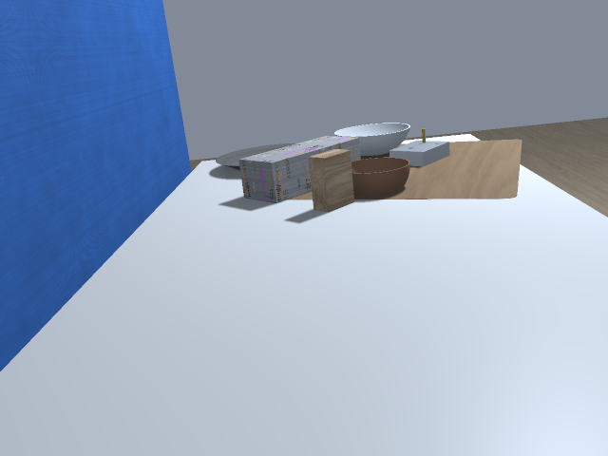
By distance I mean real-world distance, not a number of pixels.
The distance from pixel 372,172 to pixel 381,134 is 33.0 cm.
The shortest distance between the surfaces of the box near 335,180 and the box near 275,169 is 8.3 cm.
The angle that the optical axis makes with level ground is 18 deg.
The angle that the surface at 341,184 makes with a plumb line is 0 deg.
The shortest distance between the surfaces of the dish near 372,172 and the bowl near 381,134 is 17.9 cm.
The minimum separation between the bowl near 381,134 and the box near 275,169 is 8.9 cm.
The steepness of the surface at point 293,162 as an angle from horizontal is 89 deg.
